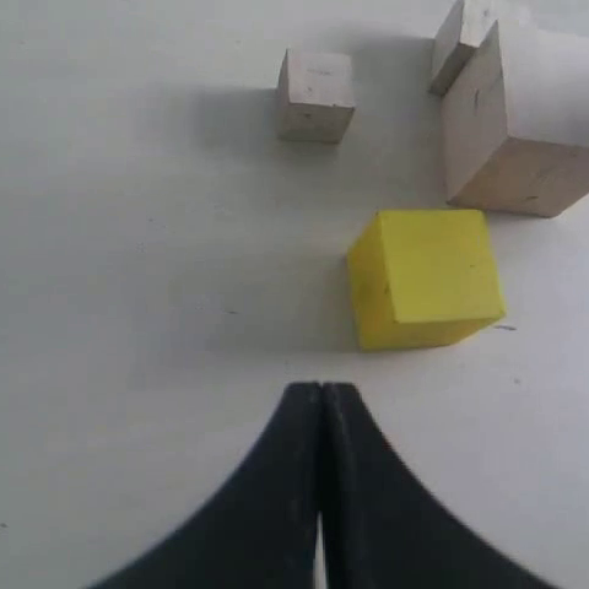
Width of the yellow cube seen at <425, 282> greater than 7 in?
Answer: No
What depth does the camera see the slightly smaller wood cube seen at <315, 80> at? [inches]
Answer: 13.9 in
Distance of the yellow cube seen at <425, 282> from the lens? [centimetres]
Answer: 29.5 cm
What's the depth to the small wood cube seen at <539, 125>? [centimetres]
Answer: 32.5 cm
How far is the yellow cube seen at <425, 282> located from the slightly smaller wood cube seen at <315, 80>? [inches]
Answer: 5.6 in
